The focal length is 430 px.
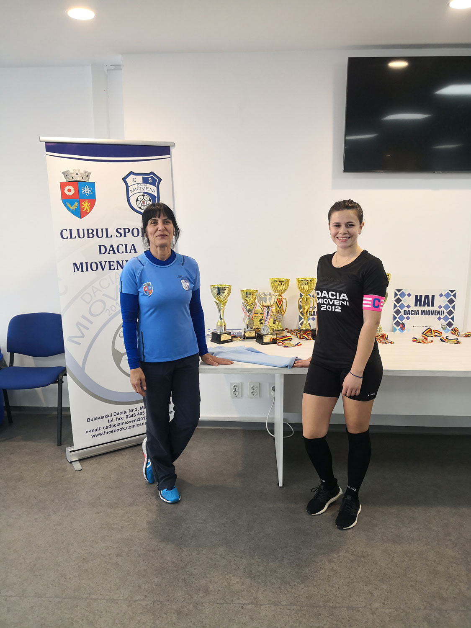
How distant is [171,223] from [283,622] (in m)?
1.83

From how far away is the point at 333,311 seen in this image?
2.02 metres

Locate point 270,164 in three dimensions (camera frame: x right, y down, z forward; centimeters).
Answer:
(25, -108, 310)

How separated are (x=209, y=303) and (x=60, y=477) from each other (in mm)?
1559

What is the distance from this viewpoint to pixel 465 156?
115 inches

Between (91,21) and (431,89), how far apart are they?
2195 mm

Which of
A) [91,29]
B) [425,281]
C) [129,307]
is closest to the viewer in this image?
[129,307]

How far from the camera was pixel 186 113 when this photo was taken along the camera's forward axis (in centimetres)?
307

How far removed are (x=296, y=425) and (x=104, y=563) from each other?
1.82m

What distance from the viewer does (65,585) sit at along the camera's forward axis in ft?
6.04

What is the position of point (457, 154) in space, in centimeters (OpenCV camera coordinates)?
(152, -109, 293)

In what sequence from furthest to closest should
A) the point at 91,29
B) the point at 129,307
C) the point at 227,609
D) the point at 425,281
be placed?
the point at 425,281
the point at 91,29
the point at 129,307
the point at 227,609

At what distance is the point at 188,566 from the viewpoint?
1.94 metres

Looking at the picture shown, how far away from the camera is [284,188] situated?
123 inches

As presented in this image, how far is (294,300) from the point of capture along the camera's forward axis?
10.6ft

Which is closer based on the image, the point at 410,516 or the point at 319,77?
the point at 410,516

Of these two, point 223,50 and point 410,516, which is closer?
point 410,516

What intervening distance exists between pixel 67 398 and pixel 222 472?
5.60ft

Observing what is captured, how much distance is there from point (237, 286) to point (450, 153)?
68.4 inches

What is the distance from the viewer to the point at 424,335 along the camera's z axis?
3016mm

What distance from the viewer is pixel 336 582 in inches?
72.1

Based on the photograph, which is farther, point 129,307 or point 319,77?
point 319,77

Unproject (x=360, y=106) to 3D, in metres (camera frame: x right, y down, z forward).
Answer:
(0.85, -1.40, 2.90)
